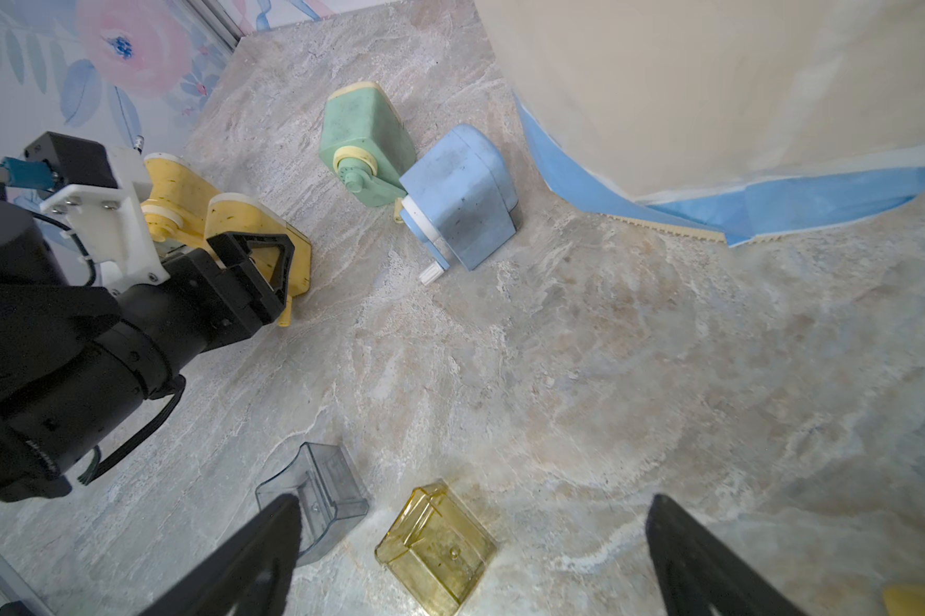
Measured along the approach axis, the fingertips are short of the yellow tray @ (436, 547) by 8 cm.
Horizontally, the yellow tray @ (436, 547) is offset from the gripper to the left.
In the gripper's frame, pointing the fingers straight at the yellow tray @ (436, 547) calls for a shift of 3 cm to the left and 15 cm down.
